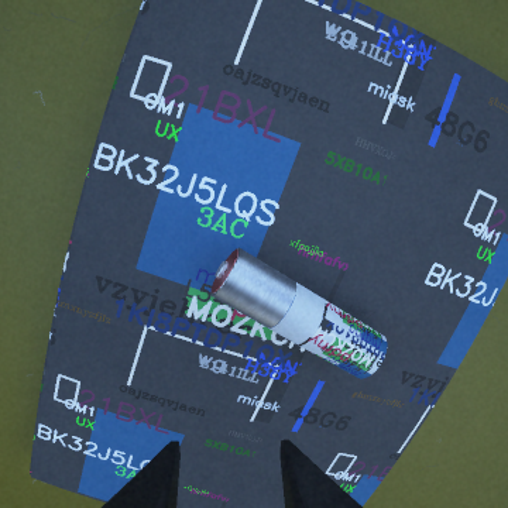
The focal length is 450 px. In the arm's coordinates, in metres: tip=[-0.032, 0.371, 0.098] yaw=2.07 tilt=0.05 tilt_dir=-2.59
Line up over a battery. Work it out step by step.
Battery: pixel (298, 313)
Where the gripper would land: (229, 407)
Offset right in the image ≈ 0.017 m
Offset up in the image ≈ 0.040 m
Image right, in the arm's axes = (cos(yaw), sin(yaw)) = (cos(2.07), sin(2.07)) = (-0.479, 0.878)
Image up, in the arm's axes = (-sin(yaw), cos(yaw)) = (-0.878, -0.479)
Move = offset right × image right + offset up × image up = 0.017 × (-0.479, 0.878) + 0.040 × (-0.878, -0.479) = (-0.043, -0.004) m
Target = tip + move = (-0.032, 0.371) + (-0.043, -0.004) = (-0.075, 0.367) m
Distance to move = √((-0.043)² + (-0.004)²) = 0.043 m
Already lined up (within 0.02 m)? 0.043 ≥ 0.02, so no
